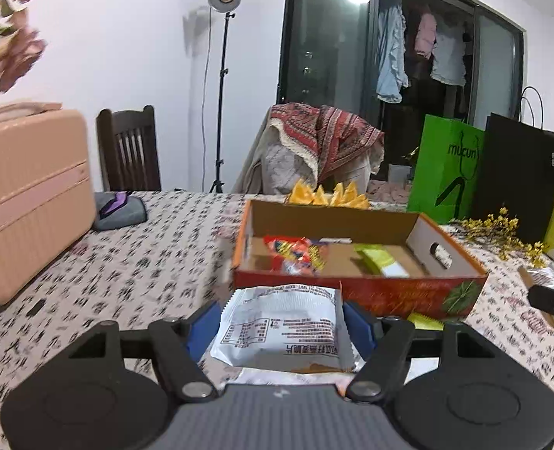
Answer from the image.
Tell me how far into the scene the point at column 334, row 41 sits, measured from the camera.
a) 97 cm
b) 331 cm
c) 179 cm
-> c
How much extra distance from the camera does the point at column 342, row 29 have compared with the point at column 187, row 306?
a) 142 cm
b) 259 cm
-> a
What's the z-distance of the point at column 252, row 119 from the camera?
a) 46 cm
b) 23 cm
c) 179 cm
d) 91 cm
-> c
What's the as-the-crow-flies distance from the point at column 366, row 49 to the point at column 342, row 29?
a) 24 cm
b) 17 cm
c) 34 cm
-> a
nearer the camera? the point at column 458, row 271 or the point at column 244, row 150
a) the point at column 244, row 150
b) the point at column 458, row 271
-> b
Estimate the camera's range to the point at column 366, row 49.
a) 298 cm
b) 179 cm
-> b
how far away is the point at column 252, row 119 from the point at column 334, row 41
a) 173 cm
b) 89 cm
-> b
